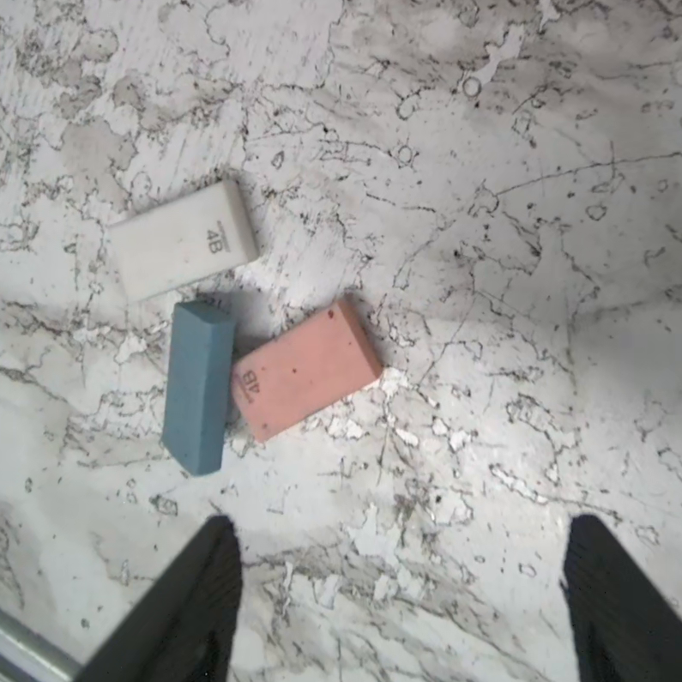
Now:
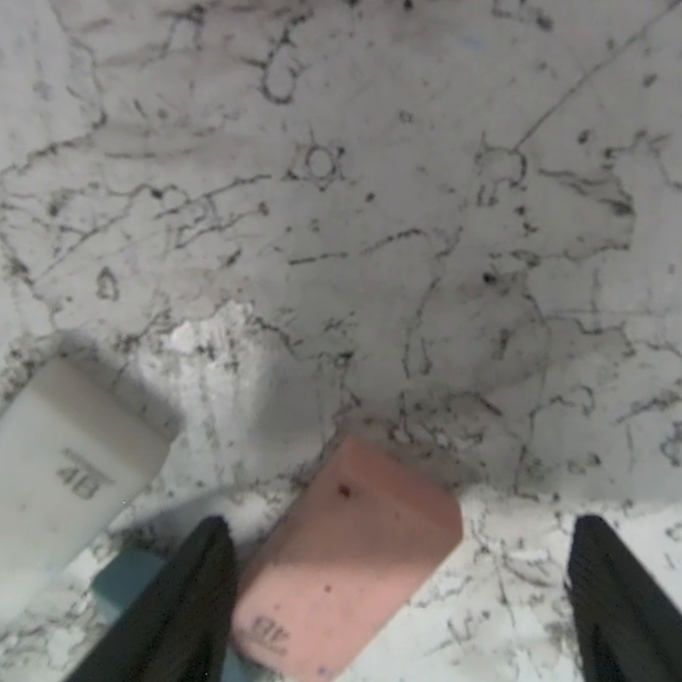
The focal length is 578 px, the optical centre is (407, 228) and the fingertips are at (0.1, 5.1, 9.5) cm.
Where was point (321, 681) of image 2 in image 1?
[261, 434]
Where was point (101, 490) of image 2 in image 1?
[221, 252]
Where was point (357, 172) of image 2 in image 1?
[419, 167]
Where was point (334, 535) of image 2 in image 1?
[313, 338]
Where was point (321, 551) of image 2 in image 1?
[302, 344]
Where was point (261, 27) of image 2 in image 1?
[410, 82]
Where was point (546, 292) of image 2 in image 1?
[481, 277]
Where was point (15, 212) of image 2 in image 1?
[259, 105]
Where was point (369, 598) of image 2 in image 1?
[311, 389]
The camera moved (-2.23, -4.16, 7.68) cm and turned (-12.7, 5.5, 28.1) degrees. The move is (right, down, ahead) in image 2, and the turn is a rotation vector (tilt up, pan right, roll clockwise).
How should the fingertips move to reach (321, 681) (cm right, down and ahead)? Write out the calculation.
Match in image 1: (261, 434)
Lens distortion: small
With the camera's turn undone = (261, 434) rotated by (12.7, -5.5, -28.1) degrees = (294, 360)
Shift in y = 360 − 681 = -321 px
Pixels from centre = 360 − 228 = 132 px
Depth = (focal length × move down − pixels from centre × move ahead) / shift = (578 × (-4.16) − 132 × 7.68) / (-321) = (-2404.48 − 1013.76) / (-321) = -3418.24 / (-321) = 10.6 cm
Right of the camera ≈ -1.6 cm
Down from the camera ≈ 7.8 cm
From the fingertips = (right, down, depth) − fingertips = (-1.6, 7.8, 10.6) − (0.1, 5.1, 9.5) = (-1.7, 2.7, 1.1) cm
If I closed now, would that point be between the fingertips? no
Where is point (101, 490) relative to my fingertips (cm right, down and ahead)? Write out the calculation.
Match in image 1: (221, 252)
Lens distortion: small
With the camera's turn undone = (221, 252) rotated by (12.7, -5.5, -28.1) degrees = (164, 229)
Shift in y = 229 − 490 = -261 px
Pixels from centre = 229 − 228 = 1 px
Depth = (focal length × move down − pixels from centre × move ahead) / shift = (578 × (-4.16) − 1 × 7.68) / (-261) = (-2404.48 − 7.68) / (-261) = -2412.16 / (-261) = 9.2 cm
Right of the camera ≈ -4.9 cm
Down from the camera ≈ 3.9 cm
From the fingertips = (right, down, depth) − fingertips = (-4.9, 3.9, 9.2) − (0.1, 5.1, 9.5) = (-5.0, -1.2, -0.3) cm
If I closed now, would that point be between the fingertips? maybe
